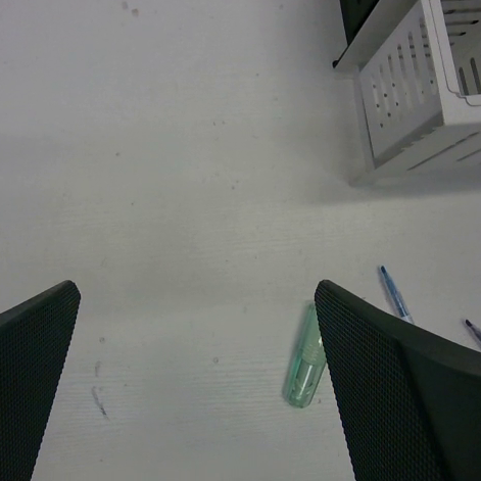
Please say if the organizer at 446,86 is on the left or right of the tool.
right
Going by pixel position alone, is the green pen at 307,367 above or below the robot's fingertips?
below
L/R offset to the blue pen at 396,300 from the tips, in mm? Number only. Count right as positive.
+164
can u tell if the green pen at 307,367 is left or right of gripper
right
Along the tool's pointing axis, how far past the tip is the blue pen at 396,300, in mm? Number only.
105
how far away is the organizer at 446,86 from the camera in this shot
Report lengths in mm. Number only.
222
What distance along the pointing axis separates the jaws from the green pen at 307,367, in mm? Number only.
56
